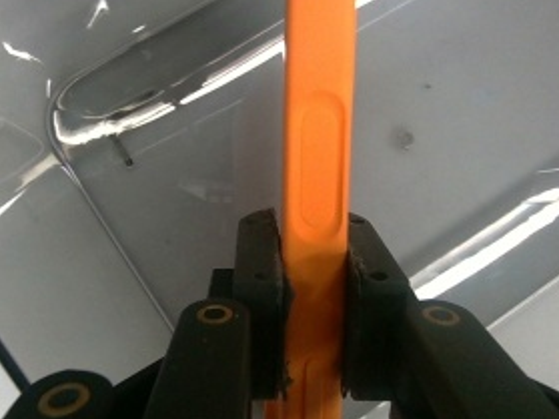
### Camera distance of the spot at 487,129? A rough figure will do.
18 cm

### What depth would a depth sensor at the camera report for the spot at 389,91? A rough figure will do.
17 cm

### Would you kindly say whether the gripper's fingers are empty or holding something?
The fingers are holding something between them.

### If you stretched a string from the spot at 487,129 straight to the spot at 313,121, how long would it be? A rough figure will do.
13 cm

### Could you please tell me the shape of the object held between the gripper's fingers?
It is long, narrow and straight, like a bar.

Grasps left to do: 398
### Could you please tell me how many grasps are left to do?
There are 398 grasps left to do.

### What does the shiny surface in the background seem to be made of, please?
Clear or grey glossy plastic

